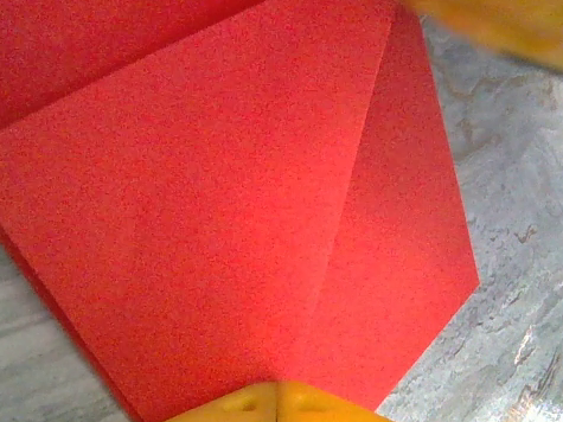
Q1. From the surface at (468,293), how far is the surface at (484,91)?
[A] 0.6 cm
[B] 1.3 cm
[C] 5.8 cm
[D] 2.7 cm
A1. [C]

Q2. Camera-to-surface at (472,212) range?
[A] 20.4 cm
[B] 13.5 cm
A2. [B]

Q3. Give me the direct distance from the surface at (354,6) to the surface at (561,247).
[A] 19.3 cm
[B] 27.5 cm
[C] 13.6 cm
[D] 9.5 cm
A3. [C]

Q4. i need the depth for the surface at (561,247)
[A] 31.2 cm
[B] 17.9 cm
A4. [B]

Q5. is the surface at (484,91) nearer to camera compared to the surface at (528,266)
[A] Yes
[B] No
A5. [A]

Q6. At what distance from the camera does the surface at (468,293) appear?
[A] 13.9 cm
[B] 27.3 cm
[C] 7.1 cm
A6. [A]

